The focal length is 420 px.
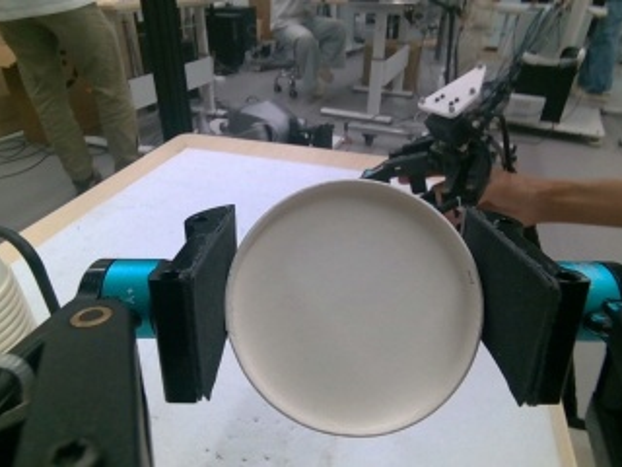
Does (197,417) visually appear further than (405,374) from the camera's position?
Yes

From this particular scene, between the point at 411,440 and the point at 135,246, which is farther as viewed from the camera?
the point at 135,246

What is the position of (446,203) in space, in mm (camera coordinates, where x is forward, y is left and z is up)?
(395, -127, 28)

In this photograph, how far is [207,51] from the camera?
2.664m

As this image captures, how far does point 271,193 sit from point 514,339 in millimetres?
506

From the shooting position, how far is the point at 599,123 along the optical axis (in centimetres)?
256.2

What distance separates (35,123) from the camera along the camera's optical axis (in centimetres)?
234.1

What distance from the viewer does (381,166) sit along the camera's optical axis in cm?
46.7

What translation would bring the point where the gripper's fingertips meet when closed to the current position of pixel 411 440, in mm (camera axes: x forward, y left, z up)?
(164, -56, -130)

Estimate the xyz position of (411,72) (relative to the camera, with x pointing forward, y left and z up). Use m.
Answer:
(3.307, -0.789, 1.265)

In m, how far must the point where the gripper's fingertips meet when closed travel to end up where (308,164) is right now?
0.584

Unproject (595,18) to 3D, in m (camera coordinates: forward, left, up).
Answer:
(2.733, -1.865, 1.408)

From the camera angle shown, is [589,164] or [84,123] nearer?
[589,164]

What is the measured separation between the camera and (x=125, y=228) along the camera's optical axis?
0.490 meters

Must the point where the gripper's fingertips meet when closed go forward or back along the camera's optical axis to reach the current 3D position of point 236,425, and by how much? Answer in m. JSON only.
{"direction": "forward", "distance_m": 0.170}

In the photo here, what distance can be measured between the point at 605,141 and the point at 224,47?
3.026 m

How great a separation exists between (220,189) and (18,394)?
52.9 centimetres

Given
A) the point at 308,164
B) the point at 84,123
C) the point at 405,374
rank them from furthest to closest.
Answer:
1. the point at 84,123
2. the point at 308,164
3. the point at 405,374

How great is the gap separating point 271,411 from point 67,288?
9.46 inches

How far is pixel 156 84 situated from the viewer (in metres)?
1.367

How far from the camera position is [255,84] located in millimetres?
3524

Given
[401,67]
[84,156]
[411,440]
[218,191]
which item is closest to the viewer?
[411,440]

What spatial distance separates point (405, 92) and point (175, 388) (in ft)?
11.480

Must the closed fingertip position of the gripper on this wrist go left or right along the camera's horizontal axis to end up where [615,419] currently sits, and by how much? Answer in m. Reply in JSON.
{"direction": "right", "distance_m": 0.037}

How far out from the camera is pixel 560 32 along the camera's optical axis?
267.9 cm

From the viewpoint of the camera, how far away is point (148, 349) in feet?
1.086

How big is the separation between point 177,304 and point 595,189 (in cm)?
47.9
